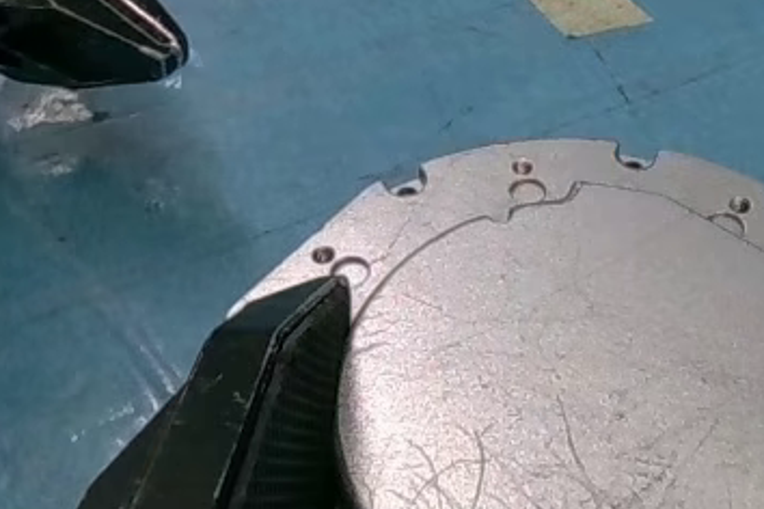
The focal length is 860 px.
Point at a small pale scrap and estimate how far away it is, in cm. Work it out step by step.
Pixel: (579, 11)
Edges: (537, 8), (651, 20)
Span in the image = sqrt((651 - 537)^2 + (20 - 8)^2) = 115 px
Real span ≈ 2.8 cm
Distance = focal length * real span / span in the image = 860 * 2.8 / 115 = 20.9 cm
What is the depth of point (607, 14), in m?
0.212
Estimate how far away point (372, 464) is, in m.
0.086
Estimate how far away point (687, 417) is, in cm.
8.9
